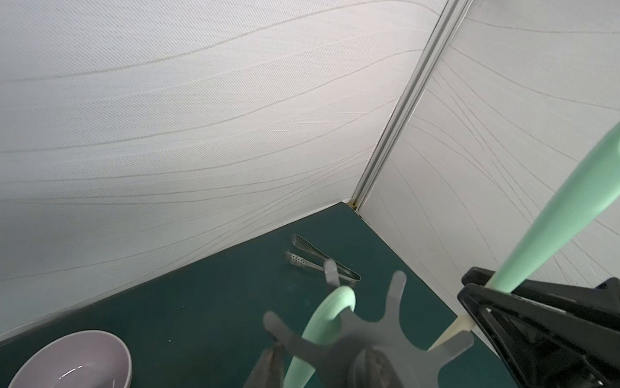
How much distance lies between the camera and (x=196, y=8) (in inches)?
12.22

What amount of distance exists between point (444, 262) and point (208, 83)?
633 millimetres

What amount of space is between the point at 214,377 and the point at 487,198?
0.599m

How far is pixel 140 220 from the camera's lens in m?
0.436

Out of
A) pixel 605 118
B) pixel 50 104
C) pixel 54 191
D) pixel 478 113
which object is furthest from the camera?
pixel 478 113

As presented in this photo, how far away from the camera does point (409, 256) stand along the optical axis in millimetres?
771

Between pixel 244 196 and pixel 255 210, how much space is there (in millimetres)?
59

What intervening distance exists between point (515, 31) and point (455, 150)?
222 millimetres

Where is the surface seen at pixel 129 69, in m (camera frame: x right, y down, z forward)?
(-0.184, -0.118, 0.309)

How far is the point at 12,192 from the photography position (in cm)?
31.5

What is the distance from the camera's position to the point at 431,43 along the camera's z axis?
0.594 m

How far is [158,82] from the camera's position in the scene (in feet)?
1.096

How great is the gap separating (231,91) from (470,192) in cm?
52.3

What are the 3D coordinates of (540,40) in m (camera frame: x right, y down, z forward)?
(0.396, -0.246, 0.480)

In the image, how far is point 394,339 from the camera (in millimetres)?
108

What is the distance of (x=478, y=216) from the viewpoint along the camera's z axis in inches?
24.06

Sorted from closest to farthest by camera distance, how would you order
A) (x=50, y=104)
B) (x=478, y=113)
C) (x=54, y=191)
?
(x=50, y=104), (x=54, y=191), (x=478, y=113)

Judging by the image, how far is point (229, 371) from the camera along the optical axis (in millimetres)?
441

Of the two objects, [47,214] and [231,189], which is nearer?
[47,214]

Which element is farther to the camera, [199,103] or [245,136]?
[245,136]

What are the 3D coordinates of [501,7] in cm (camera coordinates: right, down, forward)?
(34.8, -31.5, 51.3)

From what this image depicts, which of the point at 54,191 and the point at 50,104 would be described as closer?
the point at 50,104

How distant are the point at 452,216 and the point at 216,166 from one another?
1.731ft
